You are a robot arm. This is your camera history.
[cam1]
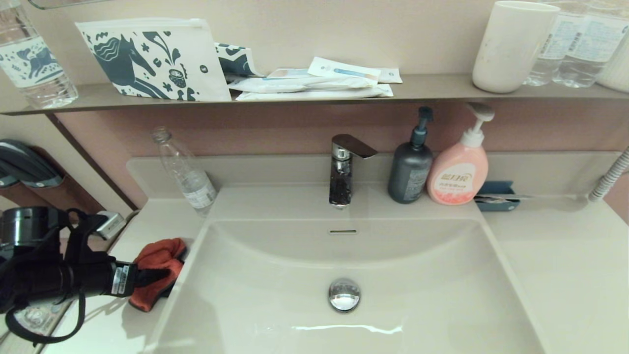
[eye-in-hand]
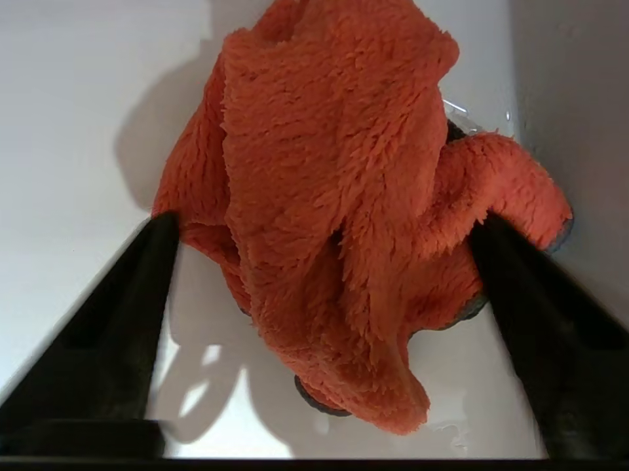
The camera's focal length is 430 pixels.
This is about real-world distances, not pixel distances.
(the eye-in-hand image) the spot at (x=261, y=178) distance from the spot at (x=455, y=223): 5 centimetres.
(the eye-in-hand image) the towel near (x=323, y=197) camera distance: 10 centimetres.
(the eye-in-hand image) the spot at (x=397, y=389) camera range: 11 centimetres.
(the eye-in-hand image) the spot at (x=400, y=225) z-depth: 11 centimetres.
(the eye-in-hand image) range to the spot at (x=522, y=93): 15 centimetres.
